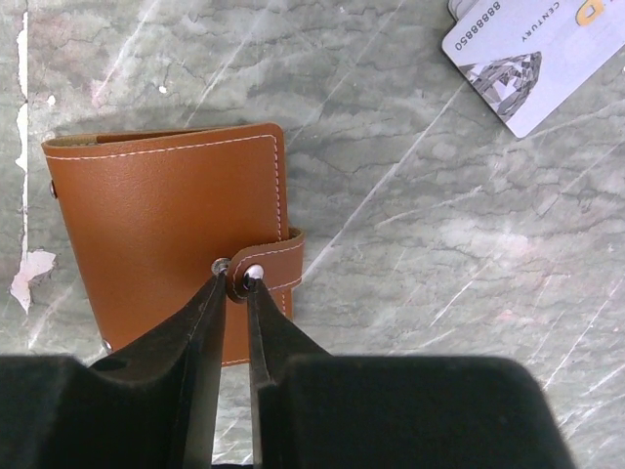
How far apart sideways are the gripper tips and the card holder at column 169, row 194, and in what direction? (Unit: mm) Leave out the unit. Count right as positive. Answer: -21
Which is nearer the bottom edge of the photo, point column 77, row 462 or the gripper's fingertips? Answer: point column 77, row 462
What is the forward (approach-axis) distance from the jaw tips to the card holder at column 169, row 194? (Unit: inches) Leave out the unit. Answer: 0.7
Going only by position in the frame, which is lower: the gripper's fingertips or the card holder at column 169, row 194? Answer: the gripper's fingertips
